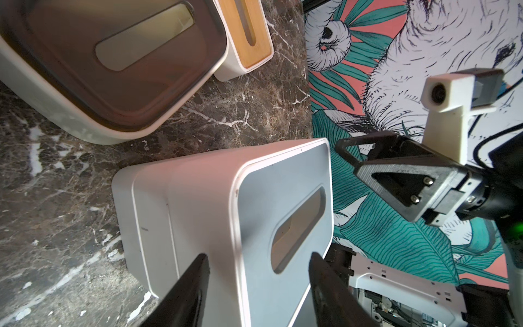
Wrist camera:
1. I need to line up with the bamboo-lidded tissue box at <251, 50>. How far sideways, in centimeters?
Left by 0.9 centimeters
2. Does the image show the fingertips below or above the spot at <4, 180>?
Below
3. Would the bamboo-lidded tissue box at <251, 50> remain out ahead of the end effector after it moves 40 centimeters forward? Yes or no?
No
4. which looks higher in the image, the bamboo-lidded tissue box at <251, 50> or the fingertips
The bamboo-lidded tissue box at <251, 50>
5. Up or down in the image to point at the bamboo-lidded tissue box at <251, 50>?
Up
